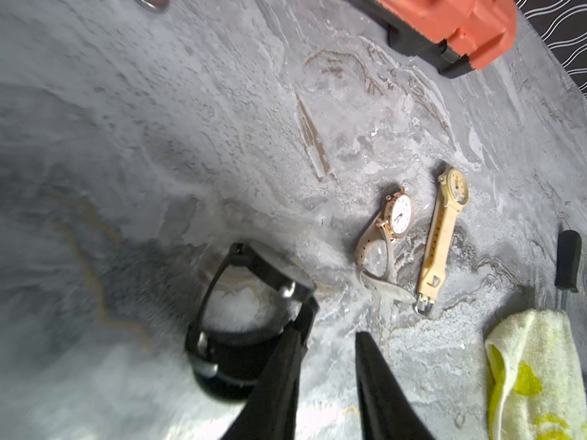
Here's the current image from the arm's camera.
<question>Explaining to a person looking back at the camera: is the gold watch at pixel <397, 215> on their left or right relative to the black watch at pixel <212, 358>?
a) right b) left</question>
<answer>b) left</answer>
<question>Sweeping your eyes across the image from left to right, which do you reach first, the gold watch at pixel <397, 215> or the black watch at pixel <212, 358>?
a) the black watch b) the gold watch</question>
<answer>a) the black watch</answer>
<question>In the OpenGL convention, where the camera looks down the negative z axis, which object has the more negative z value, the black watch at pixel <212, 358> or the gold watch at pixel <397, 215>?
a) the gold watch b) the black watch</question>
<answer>a) the gold watch</answer>
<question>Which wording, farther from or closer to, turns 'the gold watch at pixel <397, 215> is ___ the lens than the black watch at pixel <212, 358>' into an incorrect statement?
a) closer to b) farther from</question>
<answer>a) closer to</answer>
